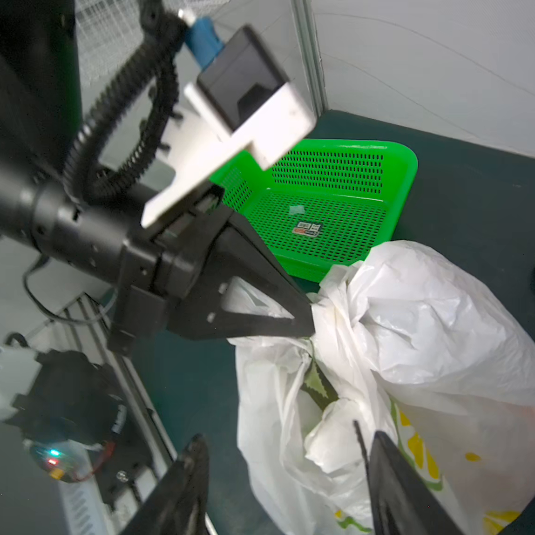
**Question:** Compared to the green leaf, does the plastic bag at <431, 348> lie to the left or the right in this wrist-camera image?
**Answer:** right

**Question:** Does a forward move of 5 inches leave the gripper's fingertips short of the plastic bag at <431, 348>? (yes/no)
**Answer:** no

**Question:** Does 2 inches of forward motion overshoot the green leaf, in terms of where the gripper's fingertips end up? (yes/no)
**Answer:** no

